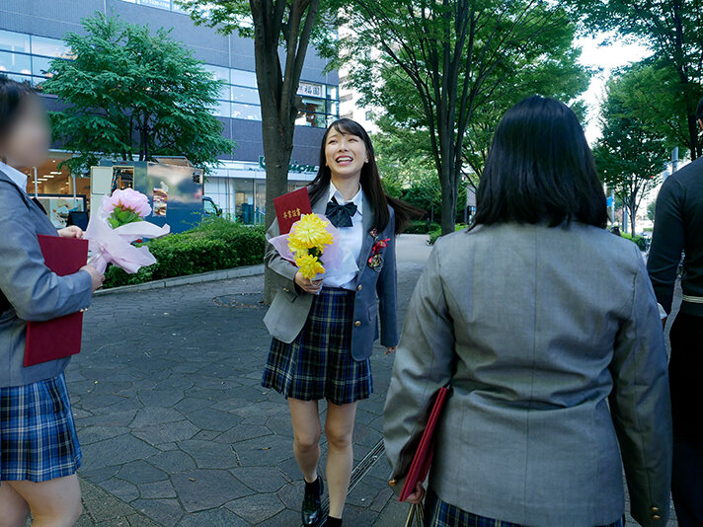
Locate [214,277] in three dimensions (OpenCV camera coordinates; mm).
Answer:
(-3065, 320, 12162)

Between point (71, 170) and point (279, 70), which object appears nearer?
point (279, 70)

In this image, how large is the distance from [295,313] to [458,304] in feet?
4.26

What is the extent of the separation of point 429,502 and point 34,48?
2829 cm

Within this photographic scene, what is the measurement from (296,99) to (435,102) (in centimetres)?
513

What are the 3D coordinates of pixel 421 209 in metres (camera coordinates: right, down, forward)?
(0.39, -0.31, 3.11)

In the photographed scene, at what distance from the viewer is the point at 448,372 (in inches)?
60.1

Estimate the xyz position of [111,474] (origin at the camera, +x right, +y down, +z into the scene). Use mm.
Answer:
(-1449, 1270, 3258)

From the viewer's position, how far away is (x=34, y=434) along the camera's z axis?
166cm

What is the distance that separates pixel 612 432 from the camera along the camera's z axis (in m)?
1.43

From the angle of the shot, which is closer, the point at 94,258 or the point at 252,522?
the point at 94,258

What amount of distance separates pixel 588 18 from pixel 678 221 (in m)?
8.02

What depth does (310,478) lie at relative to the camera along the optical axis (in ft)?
9.00

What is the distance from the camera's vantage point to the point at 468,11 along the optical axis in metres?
10.8

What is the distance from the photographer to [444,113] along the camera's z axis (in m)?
12.4

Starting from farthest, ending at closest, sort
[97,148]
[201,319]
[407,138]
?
[97,148], [407,138], [201,319]

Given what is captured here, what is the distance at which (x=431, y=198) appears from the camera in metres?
39.8

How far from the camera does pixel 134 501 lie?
295cm

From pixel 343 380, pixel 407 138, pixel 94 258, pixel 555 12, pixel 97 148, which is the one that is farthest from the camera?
pixel 97 148

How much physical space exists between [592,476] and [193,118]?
2455 cm

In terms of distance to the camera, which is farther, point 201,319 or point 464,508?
point 201,319

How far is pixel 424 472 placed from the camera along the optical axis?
4.98 feet

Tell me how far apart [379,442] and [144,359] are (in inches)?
122
